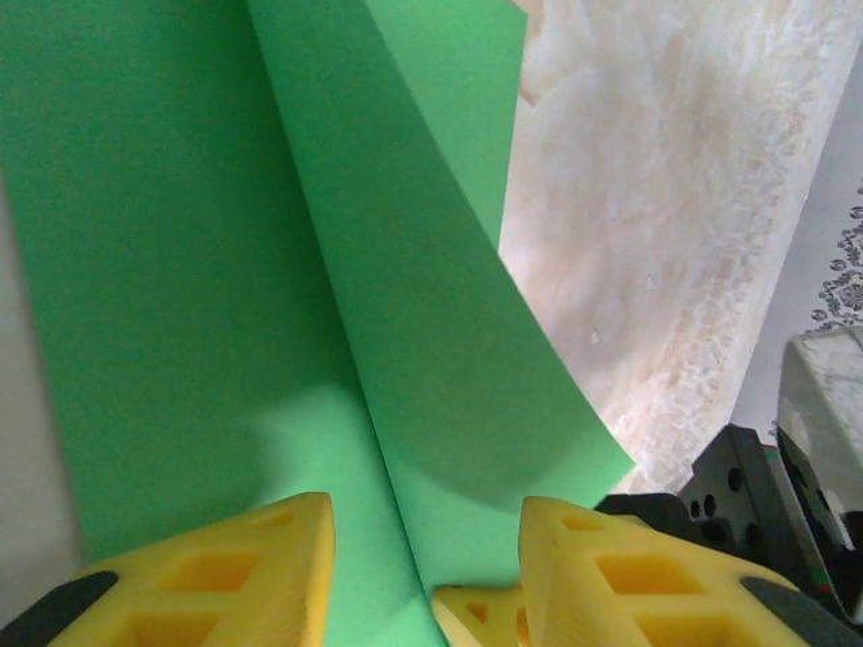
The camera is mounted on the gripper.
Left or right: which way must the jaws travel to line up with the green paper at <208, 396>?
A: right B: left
B: left
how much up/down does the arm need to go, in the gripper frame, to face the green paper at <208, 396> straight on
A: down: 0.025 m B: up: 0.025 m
B: up: 0.025 m
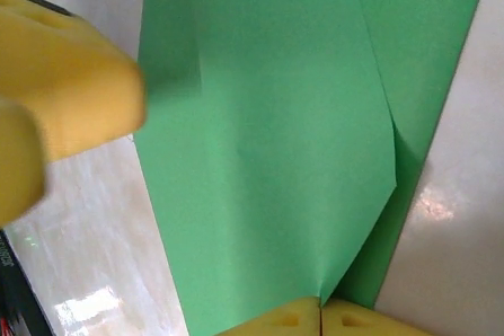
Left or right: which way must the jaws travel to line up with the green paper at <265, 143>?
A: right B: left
B: left
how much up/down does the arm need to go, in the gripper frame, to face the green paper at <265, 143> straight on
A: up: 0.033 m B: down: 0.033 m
A: up: 0.033 m
